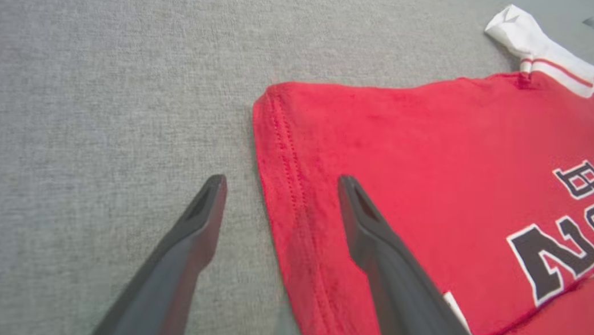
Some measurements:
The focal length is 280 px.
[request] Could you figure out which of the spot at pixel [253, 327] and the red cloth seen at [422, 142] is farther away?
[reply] The red cloth seen at [422, 142]
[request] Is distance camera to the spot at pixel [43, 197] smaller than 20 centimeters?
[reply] Yes
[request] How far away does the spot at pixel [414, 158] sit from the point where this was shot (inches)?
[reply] 7.0 inches
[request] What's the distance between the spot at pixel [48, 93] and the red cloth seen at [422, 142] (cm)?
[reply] 20.7 centimeters
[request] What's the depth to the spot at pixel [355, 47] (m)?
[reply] 0.202 meters
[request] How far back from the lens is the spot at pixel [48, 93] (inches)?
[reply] 4.6 inches
